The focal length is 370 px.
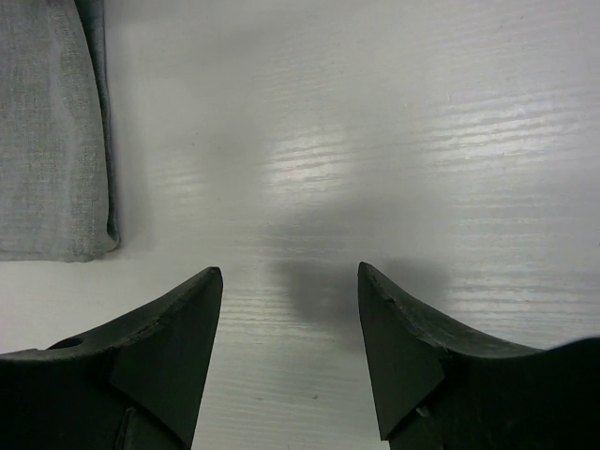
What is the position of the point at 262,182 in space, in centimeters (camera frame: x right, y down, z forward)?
(-1.9, -2.2, 17.8)

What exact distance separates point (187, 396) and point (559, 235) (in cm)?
14.8

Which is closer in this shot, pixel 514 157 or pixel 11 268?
pixel 514 157

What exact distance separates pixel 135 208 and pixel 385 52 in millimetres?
147

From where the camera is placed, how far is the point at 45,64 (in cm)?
20.5

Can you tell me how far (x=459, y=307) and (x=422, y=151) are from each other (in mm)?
69

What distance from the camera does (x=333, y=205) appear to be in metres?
0.169

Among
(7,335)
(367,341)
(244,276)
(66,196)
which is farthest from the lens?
(7,335)

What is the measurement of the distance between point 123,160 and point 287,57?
0.103 m

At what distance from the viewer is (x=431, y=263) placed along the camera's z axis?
0.159m

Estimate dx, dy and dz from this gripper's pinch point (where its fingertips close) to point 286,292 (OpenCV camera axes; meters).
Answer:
(-0.002, 0.012, 0.029)

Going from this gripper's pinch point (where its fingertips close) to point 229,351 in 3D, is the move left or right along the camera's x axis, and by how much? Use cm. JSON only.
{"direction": "left", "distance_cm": 3.2}

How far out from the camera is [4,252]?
9.00 inches

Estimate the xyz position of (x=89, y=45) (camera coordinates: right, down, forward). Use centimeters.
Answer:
(-11.4, -9.8, 19.7)

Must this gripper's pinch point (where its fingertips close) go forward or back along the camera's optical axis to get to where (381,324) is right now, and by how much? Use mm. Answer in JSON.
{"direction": "back", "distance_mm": 40}

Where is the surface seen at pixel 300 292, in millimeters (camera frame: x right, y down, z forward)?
(-1, 31, 177)

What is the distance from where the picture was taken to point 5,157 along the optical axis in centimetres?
22.0

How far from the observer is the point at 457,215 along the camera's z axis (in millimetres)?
155

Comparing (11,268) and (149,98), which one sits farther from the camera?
(11,268)

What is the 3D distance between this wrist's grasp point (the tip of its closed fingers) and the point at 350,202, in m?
0.044

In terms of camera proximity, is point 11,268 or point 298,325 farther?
point 11,268

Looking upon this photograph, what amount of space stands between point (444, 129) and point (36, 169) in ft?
0.732

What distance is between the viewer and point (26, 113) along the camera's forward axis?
21.2 centimetres

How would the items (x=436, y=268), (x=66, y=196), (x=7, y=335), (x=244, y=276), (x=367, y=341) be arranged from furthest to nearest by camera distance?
(x=7, y=335), (x=66, y=196), (x=244, y=276), (x=436, y=268), (x=367, y=341)

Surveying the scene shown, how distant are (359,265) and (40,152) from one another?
193mm

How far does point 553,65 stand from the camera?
14.1 cm

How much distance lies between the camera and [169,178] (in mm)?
191
